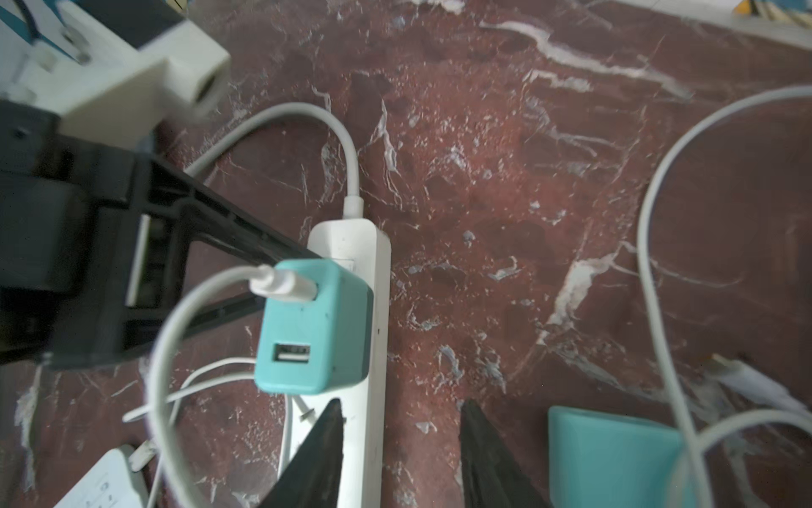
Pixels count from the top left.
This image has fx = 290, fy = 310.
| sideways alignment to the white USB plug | 3.3cm to the left. |
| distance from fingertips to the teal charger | 3.9cm. |
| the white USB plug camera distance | 8.0cm. |
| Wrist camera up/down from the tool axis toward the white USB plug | Up. |
